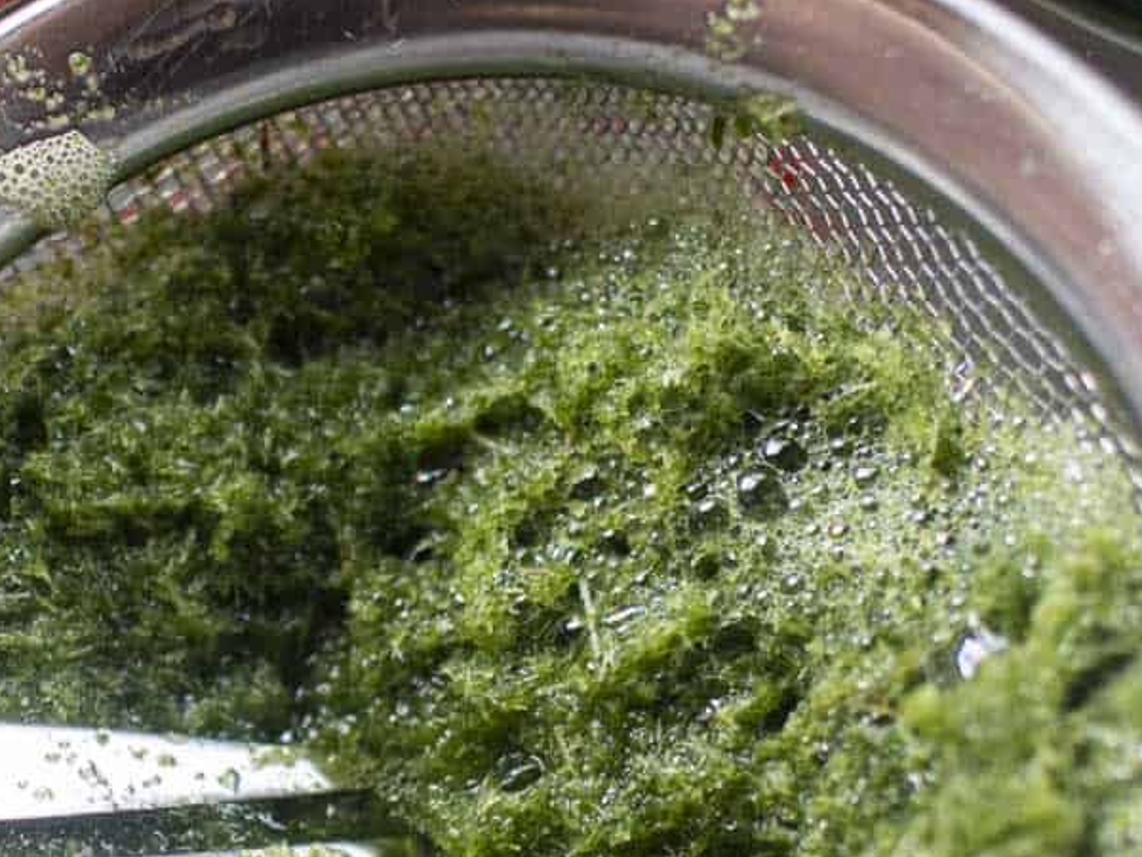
Measured point to point, the fine mesh sieve at pixel column 651, row 179 and the fork tine at pixel column 39, row 772 are 53 millimetres apart.
The distance separating pixel column 737, row 92 and pixel column 383, row 277 is roughly 25 millimetres.
Looking through the camera, the fork tine at pixel column 39, row 772 is about 194 millimetres away.
The distance from the camera to pixel column 821, row 718 is 189 millimetres.
